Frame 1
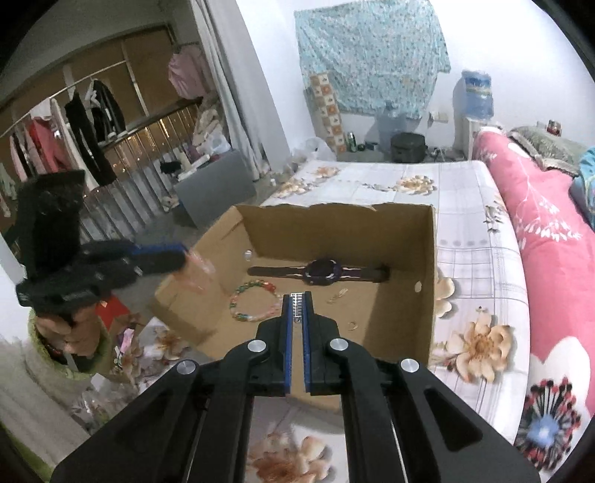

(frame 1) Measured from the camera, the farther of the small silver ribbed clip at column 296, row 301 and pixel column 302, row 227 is pixel column 302, row 227.
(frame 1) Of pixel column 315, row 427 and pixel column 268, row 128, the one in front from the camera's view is pixel column 315, row 427.
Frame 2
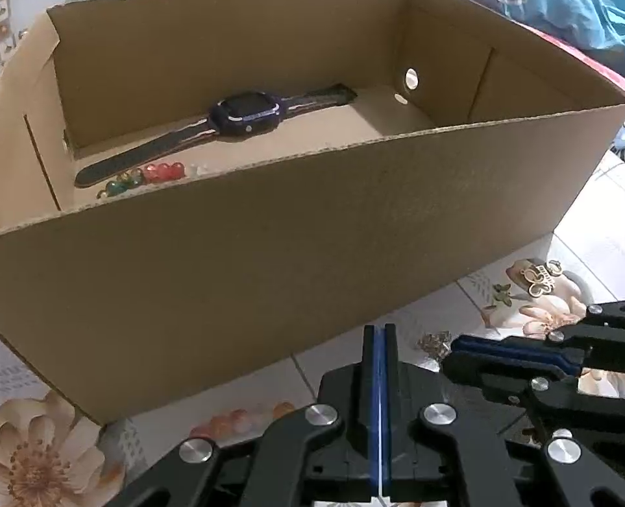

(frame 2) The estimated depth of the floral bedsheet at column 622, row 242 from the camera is 23 centimeters.
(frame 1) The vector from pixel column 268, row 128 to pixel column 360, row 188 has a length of 153 centimeters.
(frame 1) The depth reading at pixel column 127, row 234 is 203 centimeters.
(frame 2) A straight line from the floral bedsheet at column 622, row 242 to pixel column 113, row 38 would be 39 centimeters long.
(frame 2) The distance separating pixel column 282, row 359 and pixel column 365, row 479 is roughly 11 centimeters.
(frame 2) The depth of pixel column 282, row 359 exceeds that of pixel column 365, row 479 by 11 centimeters.
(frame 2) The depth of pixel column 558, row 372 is 13 centimeters.
